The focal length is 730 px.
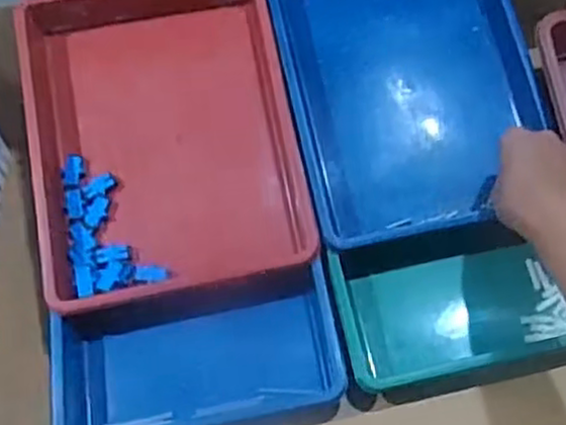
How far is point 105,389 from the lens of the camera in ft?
2.098

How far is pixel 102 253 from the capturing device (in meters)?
0.681

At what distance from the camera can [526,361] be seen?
62.7 centimetres

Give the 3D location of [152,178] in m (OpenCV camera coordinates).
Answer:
(-0.124, -0.032, 0.716)

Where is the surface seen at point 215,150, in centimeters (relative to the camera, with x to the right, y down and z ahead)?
(-6.4, -6.0, 72.2)

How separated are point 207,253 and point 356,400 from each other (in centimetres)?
19.2

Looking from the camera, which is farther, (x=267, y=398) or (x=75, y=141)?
(x=75, y=141)

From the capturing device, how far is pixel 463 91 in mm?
714

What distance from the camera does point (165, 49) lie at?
770 mm

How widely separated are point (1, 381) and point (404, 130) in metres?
0.440

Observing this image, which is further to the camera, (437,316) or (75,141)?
(75,141)

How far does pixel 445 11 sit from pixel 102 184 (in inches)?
15.19

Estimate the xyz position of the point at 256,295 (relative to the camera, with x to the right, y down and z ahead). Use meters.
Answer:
(-0.023, 0.075, 0.659)

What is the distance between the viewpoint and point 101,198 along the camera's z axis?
0.704 meters

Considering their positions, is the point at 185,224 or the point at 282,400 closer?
the point at 282,400

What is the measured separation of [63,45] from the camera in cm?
76.3

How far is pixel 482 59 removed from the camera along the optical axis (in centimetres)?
72.3

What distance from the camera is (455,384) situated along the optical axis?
674 millimetres

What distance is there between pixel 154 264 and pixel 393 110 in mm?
271

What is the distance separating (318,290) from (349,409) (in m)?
0.105

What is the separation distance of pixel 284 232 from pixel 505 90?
0.261 metres
